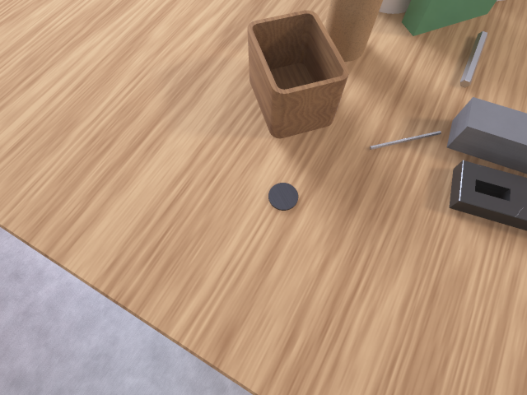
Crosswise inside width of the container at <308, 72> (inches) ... 2.1 inches
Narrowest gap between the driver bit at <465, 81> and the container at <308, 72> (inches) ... 5.2 inches
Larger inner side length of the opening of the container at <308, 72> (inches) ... 2.9 inches
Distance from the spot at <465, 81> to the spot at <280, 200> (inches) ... 8.5 inches
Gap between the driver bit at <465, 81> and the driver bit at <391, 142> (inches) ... 2.5 inches
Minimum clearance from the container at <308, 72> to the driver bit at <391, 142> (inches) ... 1.6 inches
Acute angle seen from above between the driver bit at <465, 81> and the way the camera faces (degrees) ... 27°
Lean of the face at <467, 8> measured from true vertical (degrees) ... 0°
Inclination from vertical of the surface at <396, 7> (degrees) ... 4°
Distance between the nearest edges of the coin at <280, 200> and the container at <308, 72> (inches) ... 1.8 inches
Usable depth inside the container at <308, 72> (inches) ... 2.1 inches
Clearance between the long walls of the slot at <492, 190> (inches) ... 0.4 inches
